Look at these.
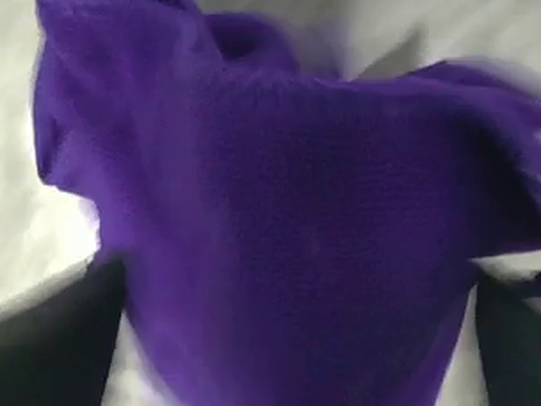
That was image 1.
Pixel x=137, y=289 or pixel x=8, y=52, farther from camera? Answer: pixel x=8, y=52
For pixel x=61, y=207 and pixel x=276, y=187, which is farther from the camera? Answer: pixel x=61, y=207
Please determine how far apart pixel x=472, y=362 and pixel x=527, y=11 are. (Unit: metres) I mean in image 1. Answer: 0.144 m
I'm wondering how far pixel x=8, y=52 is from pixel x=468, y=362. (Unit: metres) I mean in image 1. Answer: 0.215 m
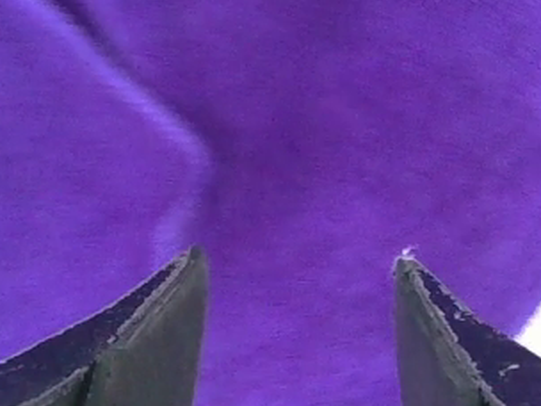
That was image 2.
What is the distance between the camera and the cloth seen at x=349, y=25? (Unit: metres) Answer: 0.217 m
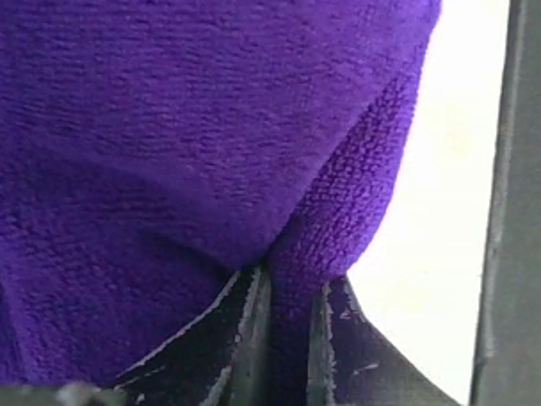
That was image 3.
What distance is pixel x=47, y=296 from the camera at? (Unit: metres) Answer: 0.123 m
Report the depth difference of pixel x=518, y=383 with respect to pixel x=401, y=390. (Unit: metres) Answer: 0.154 m
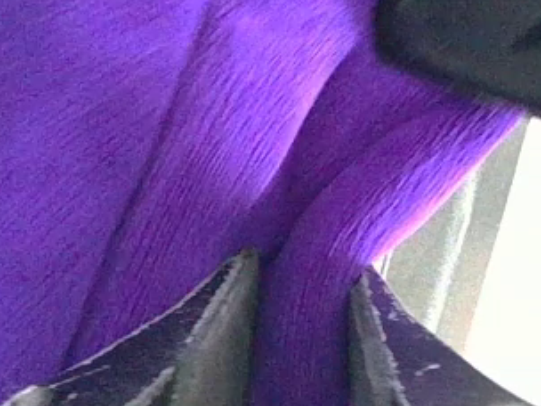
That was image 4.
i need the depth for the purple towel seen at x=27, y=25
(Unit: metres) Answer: 0.106 m
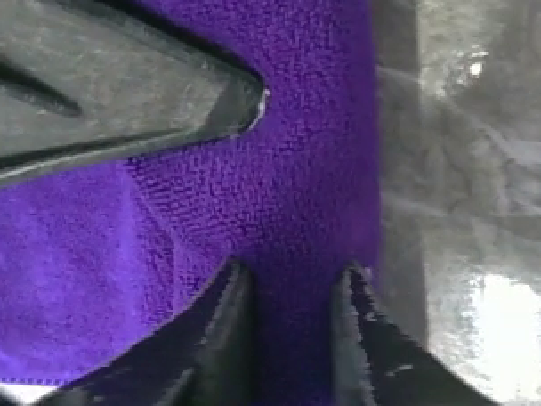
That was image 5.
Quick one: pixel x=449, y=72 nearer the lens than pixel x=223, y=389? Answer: no
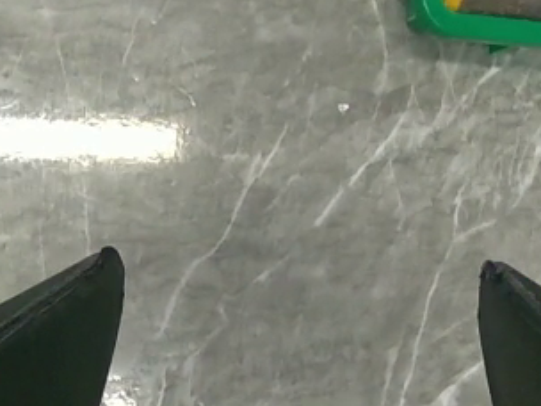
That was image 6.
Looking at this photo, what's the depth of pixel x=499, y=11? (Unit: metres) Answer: 0.351 m
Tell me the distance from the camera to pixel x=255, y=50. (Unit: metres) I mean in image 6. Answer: 0.381 m
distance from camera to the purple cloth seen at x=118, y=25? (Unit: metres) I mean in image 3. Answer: 0.096 m
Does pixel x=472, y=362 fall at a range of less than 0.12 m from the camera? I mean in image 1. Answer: no
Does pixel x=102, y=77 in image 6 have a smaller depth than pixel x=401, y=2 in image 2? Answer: no
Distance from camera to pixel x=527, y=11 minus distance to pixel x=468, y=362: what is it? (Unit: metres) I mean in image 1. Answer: -0.051 m
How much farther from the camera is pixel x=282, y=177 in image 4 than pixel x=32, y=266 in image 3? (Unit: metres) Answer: 0.020 m
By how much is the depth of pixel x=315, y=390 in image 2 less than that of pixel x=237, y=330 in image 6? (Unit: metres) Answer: 0.133 m
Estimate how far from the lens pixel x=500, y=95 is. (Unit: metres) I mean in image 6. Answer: 0.405 m
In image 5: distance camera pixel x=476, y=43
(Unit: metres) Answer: 0.143 m
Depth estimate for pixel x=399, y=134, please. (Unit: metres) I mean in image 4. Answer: 0.138 m
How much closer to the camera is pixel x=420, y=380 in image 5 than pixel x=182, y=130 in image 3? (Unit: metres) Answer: 0.025 m
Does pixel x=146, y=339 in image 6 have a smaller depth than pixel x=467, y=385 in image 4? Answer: no
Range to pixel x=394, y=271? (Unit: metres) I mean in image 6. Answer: 0.398 m
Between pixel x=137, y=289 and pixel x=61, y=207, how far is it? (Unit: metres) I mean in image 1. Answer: 0.121 m
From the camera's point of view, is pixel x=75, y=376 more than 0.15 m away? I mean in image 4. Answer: no
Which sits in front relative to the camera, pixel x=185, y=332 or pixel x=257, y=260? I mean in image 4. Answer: pixel x=185, y=332
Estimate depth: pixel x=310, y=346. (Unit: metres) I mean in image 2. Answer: 0.246 m
